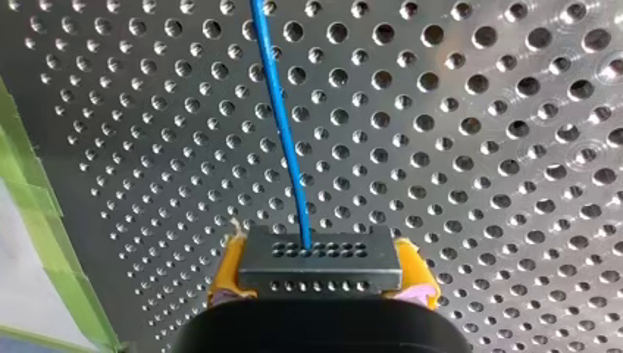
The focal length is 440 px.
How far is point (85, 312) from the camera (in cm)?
40.8
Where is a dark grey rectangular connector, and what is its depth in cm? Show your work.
Pixel: (348, 266)
Opposite edges: (241, 261), (398, 261)
Span in pixels = 398 - 241 = 157 px
Actual span: about 3.8 cm
Depth = focal length * actual span / span in pixels = 440 * 3.8 / 157 = 10.6 cm
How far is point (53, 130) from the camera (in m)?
0.275
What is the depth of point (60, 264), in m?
0.366
